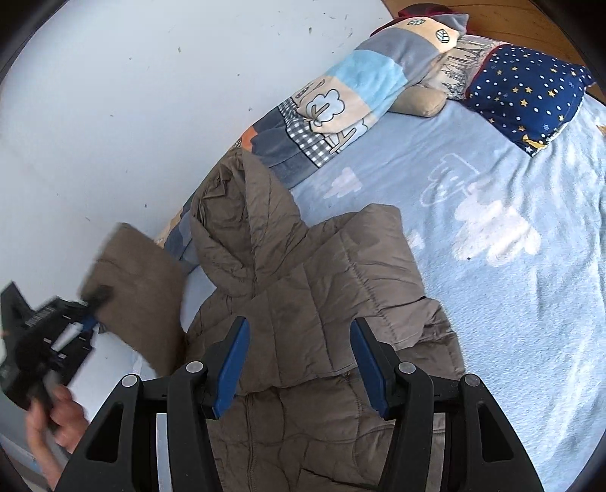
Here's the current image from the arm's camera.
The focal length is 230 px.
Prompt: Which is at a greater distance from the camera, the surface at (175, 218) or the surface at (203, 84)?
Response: The surface at (175, 218).

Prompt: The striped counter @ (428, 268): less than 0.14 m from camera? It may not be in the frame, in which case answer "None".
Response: None

